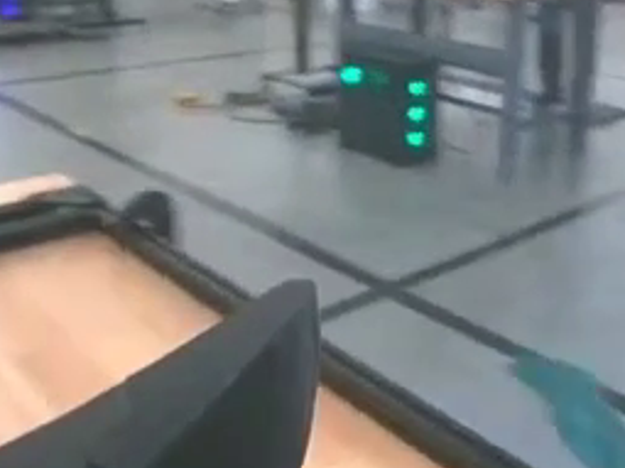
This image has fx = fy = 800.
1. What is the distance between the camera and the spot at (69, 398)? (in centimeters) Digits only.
54.5
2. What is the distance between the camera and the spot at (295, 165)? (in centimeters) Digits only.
355.2
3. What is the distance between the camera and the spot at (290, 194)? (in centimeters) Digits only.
322.9
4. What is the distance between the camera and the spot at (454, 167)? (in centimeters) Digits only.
352.4
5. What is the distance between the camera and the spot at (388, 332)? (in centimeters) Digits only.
221.4
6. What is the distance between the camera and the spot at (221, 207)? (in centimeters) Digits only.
313.8
